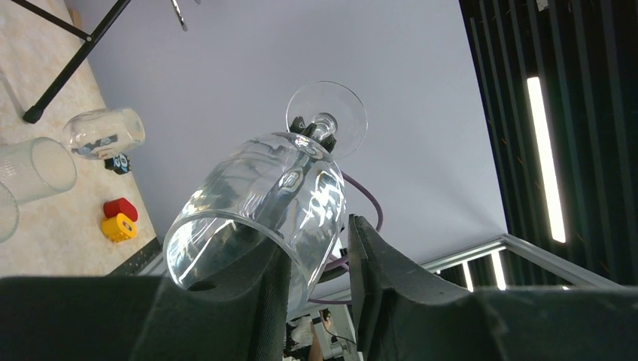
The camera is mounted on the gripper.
**Question:** How far does the camera sit from the spot at column 495, row 54? Give it in meters.
**Answer:** 2.39

**Question:** camera-to-spot at column 509, row 51 minus camera-to-spot at column 137, row 180? Give it in meters.
**Answer:** 1.41

**Question:** Length of the straight line joining the spot at column 495, row 54 and the spot at column 509, row 51? Give it in meters.
**Answer:** 0.14

**Question:** Compare the depth of the spot at column 476, row 29 and the spot at column 560, row 119. Which is farther?
**Answer:** spot at column 476, row 29

**Question:** Depth check: is the spot at column 542, row 177 in front of the spot at column 19, row 322 from the camera's point of view?
**Answer:** no

**Question:** Can you estimate how far the spot at column 19, row 322 is from the spot at column 542, row 177? Give it in meters.
**Answer:** 2.72

**Question:** Tell me how far it is between the spot at column 560, row 119 and the spot at column 476, row 29. Give it in meters.
**Answer:** 0.99

